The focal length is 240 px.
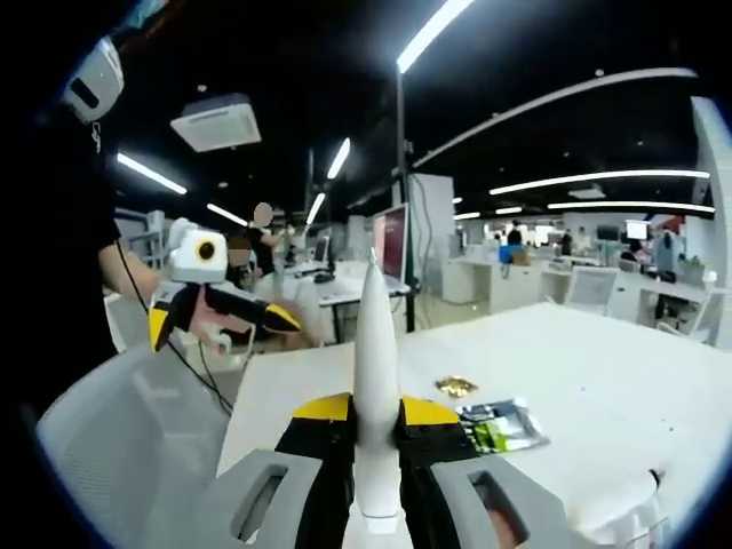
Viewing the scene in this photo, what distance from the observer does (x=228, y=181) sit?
4025 mm

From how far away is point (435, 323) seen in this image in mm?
3040

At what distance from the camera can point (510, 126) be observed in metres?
2.514

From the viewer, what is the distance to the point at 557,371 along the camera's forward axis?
39.0 centimetres

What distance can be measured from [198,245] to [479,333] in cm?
69.9

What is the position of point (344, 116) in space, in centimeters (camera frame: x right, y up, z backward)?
(-45.0, 216.2, -249.3)

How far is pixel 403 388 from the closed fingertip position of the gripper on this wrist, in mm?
326

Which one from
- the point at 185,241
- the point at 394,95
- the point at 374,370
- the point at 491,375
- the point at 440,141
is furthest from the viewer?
the point at 440,141

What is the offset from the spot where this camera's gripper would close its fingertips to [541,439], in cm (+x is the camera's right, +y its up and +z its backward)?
(21.0, -15.5, -9.8)

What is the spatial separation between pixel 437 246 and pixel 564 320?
12.037 feet

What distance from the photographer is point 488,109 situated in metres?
2.244

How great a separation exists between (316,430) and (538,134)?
13.570 ft

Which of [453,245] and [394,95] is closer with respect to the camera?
[394,95]

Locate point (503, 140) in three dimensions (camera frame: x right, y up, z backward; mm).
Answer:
(1980, 2346, -2987)

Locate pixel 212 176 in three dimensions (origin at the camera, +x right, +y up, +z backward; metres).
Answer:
(-3.344, 2.182, -3.583)

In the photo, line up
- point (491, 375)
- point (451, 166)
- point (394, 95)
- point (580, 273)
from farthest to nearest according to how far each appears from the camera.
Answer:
point (451, 166) > point (580, 273) > point (394, 95) > point (491, 375)

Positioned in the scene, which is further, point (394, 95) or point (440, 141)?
point (440, 141)

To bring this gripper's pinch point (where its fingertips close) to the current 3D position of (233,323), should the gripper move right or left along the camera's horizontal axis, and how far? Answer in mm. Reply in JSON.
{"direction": "left", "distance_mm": 210}

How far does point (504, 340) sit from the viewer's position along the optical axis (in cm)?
59.1

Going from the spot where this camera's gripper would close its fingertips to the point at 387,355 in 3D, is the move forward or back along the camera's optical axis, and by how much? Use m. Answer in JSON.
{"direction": "back", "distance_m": 0.030}

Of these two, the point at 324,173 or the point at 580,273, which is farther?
the point at 324,173

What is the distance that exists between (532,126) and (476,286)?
2.725 metres

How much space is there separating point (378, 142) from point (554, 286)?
2.365 metres

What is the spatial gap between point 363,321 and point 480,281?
3938 mm

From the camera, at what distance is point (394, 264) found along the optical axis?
751mm

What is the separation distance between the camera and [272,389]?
408 mm

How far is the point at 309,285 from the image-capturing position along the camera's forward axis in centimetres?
184.9
